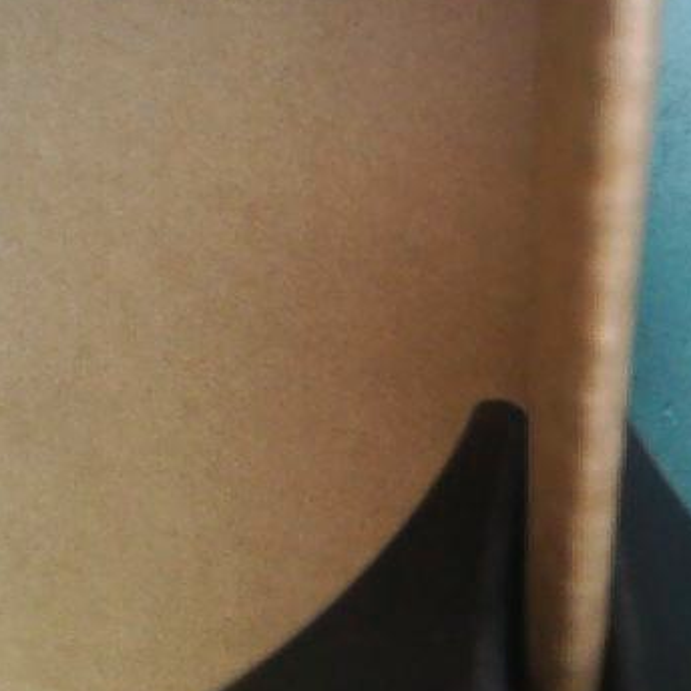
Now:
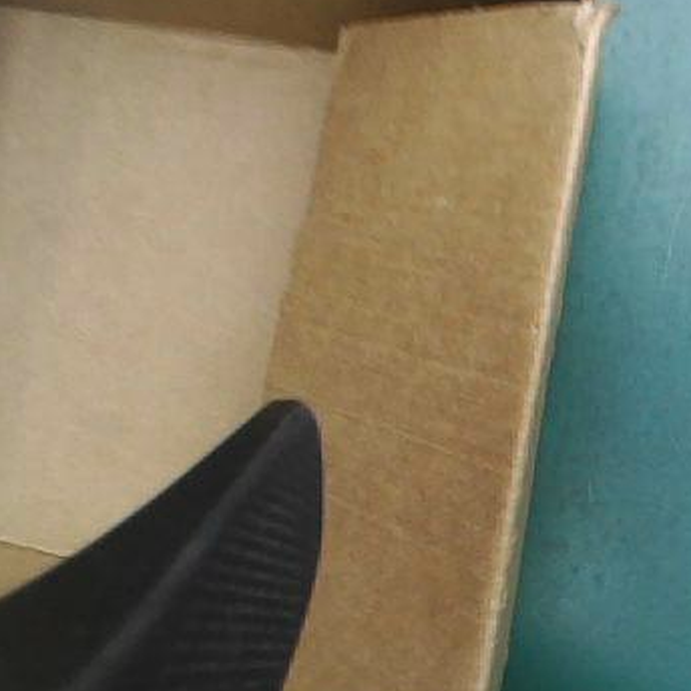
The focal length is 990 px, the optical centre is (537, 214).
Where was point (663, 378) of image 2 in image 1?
[689, 424]
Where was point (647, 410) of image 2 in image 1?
[667, 466]
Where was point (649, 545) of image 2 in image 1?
hidden
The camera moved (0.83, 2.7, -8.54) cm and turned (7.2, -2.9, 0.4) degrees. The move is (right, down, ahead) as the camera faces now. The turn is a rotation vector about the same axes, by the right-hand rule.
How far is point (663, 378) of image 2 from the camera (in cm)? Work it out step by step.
Same point in image 1: (689, 424)
Lens distortion: small
Without the rotation = (689, 424) rotated by (-7.2, 2.9, -0.4) degrees = (749, 560)
Disparity in y = 560 - 378 = 182 px
Pixels from centre = 560 - 214 = 346 px
Depth = (focal length · move down - pixels from centre · move ahead) / disparity = (990 · 2.7 - 346 · (-8.54)) / 182 = (2673 - (-2954.84)) / 182 = 5627.84 / 182 = 30.9 cm
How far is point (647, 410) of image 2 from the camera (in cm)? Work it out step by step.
Same point in image 1: (667, 466)
Lens distortion: small
Without the rotation = (667, 466) rotated by (-7.2, 2.9, -0.4) degrees = (727, 605)
Disparity in y = 605 - 410 = 195 px
Pixels from centre = 605 - 214 = 391 px
Depth = (focal length · move down - pixels from centre · move ahead) / disparity = (990 · 2.7 - 391 · (-8.54)) / 195 = (2673 - (-3339.14)) / 195 = 6012.14 / 195 = 30.8 cm
